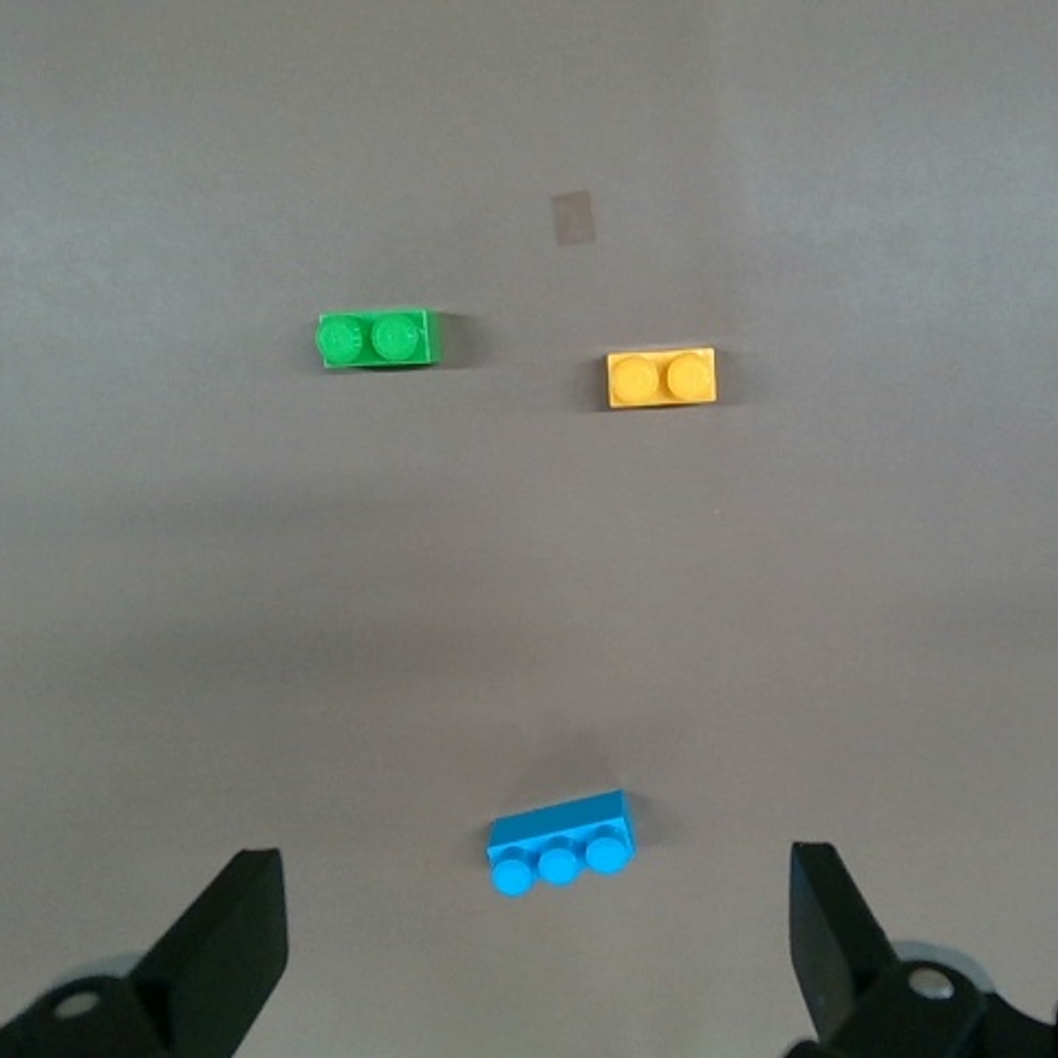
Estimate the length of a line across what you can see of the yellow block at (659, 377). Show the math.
True size ≈ 6.1 cm
Edge pixels: (609, 380), (715, 375)
Size in pixels = √((715 − 609)² + (380 − 375)²) = 106 px
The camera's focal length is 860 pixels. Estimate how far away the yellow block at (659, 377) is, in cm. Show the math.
Distance = focal length × true size ÷ size in pixels = 860 × 6.1 ÷ 106 = 49.5 cm
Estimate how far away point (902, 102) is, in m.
0.499
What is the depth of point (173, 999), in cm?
11.3
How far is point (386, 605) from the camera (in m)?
0.570
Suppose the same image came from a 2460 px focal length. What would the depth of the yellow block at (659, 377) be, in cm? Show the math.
Distance = focal length × true size ÷ size in pixels = 2460 × 6.1 ÷ 106 = 141.6 cm
